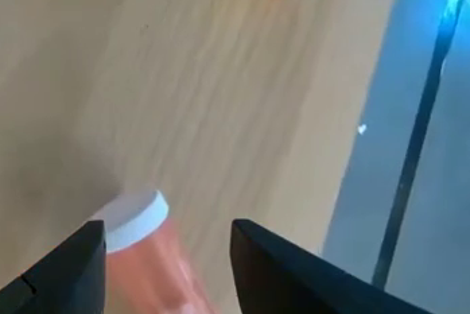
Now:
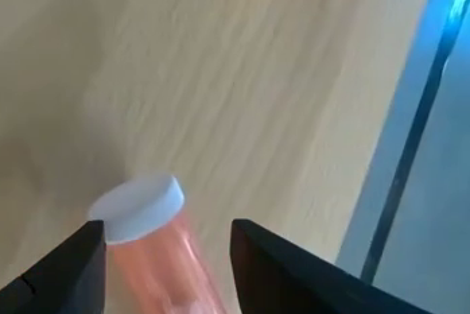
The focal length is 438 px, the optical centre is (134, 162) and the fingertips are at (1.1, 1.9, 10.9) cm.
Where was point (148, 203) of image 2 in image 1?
[137, 214]
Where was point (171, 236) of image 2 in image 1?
[159, 244]
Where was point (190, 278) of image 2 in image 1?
[179, 282]
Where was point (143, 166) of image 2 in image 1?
[131, 183]
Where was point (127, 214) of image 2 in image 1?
[119, 224]
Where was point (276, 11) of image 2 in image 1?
[246, 36]
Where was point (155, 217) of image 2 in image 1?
[144, 227]
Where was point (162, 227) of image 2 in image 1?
[150, 235]
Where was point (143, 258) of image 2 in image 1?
[134, 263]
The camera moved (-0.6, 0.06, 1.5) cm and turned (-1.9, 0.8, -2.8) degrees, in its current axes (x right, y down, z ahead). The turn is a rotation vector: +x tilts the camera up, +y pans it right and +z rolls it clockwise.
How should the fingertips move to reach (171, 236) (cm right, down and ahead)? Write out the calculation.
In image 1: (159, 244)
Lens distortion: small
Without the rotation = (159, 244) rotated by (1.9, -0.8, 2.8) degrees = (149, 230)
Disparity in x = 149 - 171 = -22 px
Pixels from centre = 149 - 134 = 15 px
Depth = (focal length * move right - pixels from centre * move ahead) / disparity = (438 * (-0.6) - 15 * 1.5) / (-22) = (-262.8 - 22.5) / (-22) = -285.3 / (-22) = 13.0 cm
Right of the camera = (x - centre x) * depth / focal length = (171 - 134) * 13.0 / 438 = 1.1 cm
Down from the camera = (y - centre y) * depth / focal length = (236 - 162) * 13.0 / 438 = 2.2 cm
From the fingertips = (right, down, depth) - fingertips = (1.1, 2.2, 13.0) - (1.1, 1.9, 10.9) = (0.0, 0.3, 2.1) cm
If I closed now, would that point be between the fingertips? no
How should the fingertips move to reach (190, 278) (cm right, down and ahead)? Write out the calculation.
In image 1: (179, 282)
Lens distortion: small
Without the rotation = (179, 282) rotated by (1.9, -0.8, 2.8) degrees = (167, 268)
Disparity in x = 167 - 190 = -23 px
Pixels from centre = 167 - 134 = 33 px
Depth = (focal length * move right - pixels from centre * move ahead) / disparity = (438 * (-0.6) - 33 * 1.5) / (-23) = (-262.8 - 49.5) / (-23) = -312.3 / (-23) = 13.6 cm
Right of the camera = (x - centre x) * depth / focal length = (190 - 134) * 13.6 / 438 = 1.7 cm
Down from the camera = (y - centre y) * depth / focal length = (278 - 162) * 13.6 / 438 = 3.6 cm
From the fingertips = (right, down, depth) - fingertips = (1.7, 3.6, 13.6) - (1.1, 1.9, 10.9) = (0.6, 1.7, 2.7) cm
If I closed now, would that point be between the fingertips? no
